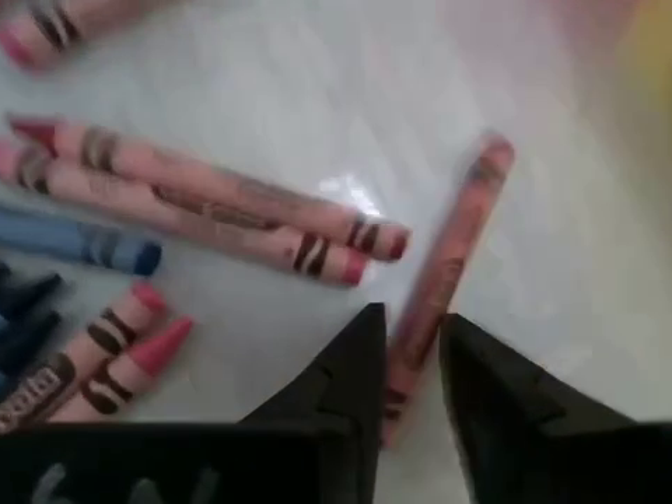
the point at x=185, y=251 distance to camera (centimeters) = 11.2
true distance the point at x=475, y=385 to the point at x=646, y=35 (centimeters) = 13.3
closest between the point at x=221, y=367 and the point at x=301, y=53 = point at x=221, y=367
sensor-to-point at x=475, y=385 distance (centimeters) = 7.6
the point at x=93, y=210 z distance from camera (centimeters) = 10.9
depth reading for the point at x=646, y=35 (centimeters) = 13.7
